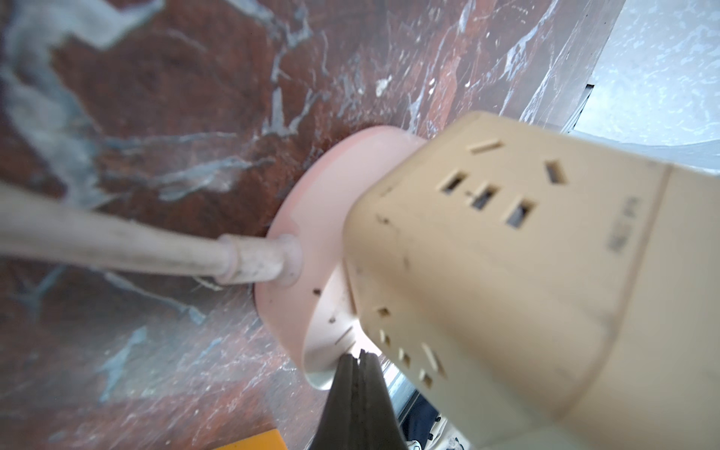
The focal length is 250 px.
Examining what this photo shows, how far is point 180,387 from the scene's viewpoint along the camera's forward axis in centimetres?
8.3

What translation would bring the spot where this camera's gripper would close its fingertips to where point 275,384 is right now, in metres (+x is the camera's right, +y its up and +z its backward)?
(-0.042, -0.026, -0.032)

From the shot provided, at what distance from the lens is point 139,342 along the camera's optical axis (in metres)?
0.066

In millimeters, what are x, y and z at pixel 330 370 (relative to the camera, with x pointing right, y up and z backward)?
(-10, -48, -88)

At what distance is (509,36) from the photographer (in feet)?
0.455

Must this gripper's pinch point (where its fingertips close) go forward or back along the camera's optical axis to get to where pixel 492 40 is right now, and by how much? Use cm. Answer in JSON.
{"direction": "forward", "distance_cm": 3.2}

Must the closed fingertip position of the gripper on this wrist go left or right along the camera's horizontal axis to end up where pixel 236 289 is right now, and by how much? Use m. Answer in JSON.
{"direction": "left", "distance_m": 0.040}

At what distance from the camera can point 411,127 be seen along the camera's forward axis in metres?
0.111

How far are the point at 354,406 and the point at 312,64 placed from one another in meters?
0.089

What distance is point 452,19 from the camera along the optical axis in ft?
0.321

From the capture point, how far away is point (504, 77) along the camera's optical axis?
0.159 metres

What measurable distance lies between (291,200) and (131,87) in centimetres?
4.1

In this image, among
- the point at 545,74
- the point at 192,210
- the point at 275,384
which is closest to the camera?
the point at 192,210

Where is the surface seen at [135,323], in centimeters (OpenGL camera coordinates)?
(-5.6, -2.3, -6.3)

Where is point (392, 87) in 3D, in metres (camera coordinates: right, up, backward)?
(0.013, 0.046, -0.091)

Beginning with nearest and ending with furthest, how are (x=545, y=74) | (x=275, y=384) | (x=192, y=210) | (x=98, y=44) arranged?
(x=98, y=44)
(x=192, y=210)
(x=275, y=384)
(x=545, y=74)

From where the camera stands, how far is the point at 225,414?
0.108m

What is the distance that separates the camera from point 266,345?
0.107 m

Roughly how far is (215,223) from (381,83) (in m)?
0.067

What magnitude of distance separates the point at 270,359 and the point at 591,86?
66.5 cm

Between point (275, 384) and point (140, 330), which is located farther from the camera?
point (275, 384)

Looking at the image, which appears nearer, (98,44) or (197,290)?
(98,44)

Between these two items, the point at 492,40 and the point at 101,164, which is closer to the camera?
the point at 101,164

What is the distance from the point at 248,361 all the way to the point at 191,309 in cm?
4.3

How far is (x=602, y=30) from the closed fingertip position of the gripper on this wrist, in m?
0.462

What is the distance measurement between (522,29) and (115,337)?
0.221 m

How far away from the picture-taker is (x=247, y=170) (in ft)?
0.217
